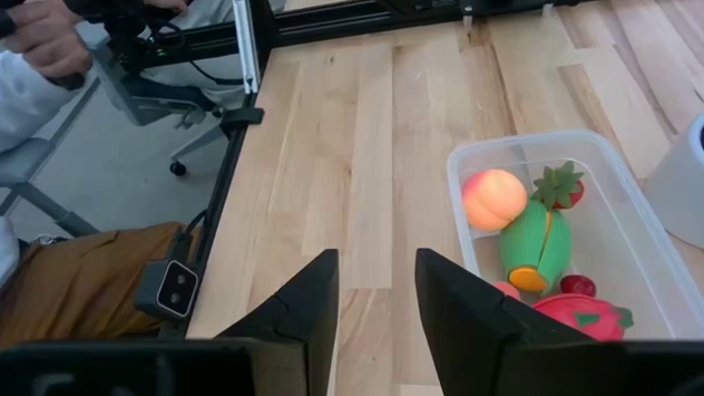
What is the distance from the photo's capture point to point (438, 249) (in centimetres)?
33.6

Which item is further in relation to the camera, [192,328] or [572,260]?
[192,328]

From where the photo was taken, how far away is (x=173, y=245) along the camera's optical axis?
346mm

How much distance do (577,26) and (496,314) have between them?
1.811ft

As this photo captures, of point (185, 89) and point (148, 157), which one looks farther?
point (148, 157)

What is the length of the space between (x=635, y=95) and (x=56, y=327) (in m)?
0.751

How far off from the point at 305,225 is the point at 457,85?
0.260 metres

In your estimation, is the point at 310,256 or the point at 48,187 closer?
the point at 310,256

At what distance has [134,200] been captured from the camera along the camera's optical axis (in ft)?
5.105

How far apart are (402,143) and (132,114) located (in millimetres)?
1124

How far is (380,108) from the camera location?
1.500 ft

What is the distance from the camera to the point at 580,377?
0.143ft

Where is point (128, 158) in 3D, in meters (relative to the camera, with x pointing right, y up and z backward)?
(-1.071, 0.187, -1.719)

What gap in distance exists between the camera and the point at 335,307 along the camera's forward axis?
92 millimetres

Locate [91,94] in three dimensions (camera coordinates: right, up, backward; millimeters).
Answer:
(-1547, 616, -2128)

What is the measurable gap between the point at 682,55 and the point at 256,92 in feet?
1.738

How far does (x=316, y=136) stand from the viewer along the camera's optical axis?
45.1cm

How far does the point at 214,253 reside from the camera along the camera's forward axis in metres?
0.380

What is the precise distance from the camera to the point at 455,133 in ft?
1.351

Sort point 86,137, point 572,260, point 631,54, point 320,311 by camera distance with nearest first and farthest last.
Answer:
point 320,311 < point 572,260 < point 631,54 < point 86,137

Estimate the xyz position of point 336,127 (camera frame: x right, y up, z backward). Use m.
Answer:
(-0.019, 0.088, -0.454)

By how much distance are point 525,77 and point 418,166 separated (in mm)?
185

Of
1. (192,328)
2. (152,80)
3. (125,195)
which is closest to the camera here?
(192,328)
